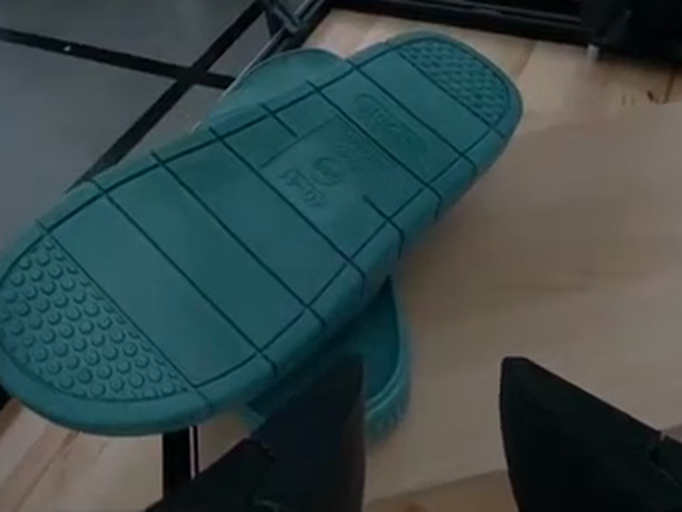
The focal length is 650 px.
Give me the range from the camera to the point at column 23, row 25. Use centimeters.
273.9 centimeters.
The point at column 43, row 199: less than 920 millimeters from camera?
No.
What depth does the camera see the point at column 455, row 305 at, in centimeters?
32.7 centimeters.
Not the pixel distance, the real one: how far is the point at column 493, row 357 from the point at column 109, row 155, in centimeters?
203.1 centimeters.
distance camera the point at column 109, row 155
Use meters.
2.128 meters.
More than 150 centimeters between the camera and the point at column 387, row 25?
No.
